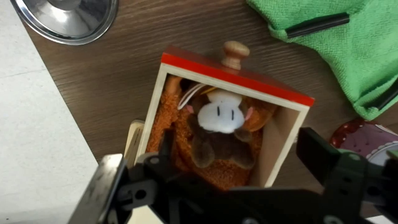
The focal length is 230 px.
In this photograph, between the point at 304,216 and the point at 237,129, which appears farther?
the point at 237,129

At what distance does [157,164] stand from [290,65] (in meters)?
0.20

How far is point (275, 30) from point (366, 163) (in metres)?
0.14

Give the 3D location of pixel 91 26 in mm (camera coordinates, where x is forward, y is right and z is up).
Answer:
(227, -107, 85)

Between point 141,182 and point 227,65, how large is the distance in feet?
0.40

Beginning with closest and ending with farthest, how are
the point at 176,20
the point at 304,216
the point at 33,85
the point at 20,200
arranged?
1. the point at 304,216
2. the point at 176,20
3. the point at 33,85
4. the point at 20,200

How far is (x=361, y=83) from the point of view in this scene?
25.1 cm

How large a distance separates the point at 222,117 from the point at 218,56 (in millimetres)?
105

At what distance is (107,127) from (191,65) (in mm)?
170

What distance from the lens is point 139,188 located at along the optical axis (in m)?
0.11

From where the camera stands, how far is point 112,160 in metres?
0.11

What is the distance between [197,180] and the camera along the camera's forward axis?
0.300 feet

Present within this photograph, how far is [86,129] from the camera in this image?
0.28m

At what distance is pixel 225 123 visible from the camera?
0.16 m

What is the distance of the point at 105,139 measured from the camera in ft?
0.93

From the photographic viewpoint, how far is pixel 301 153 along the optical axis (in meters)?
0.16

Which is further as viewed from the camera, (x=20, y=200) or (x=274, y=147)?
(x=20, y=200)

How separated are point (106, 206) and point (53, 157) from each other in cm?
132.3

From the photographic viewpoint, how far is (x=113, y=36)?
23.3 cm

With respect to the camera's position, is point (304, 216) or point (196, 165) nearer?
point (304, 216)

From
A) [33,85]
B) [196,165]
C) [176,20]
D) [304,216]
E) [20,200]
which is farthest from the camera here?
[20,200]

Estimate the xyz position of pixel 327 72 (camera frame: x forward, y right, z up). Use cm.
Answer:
(25.1, 14.1, 4.4)

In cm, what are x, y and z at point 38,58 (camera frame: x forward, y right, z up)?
(96.2, -67.5, 23.0)
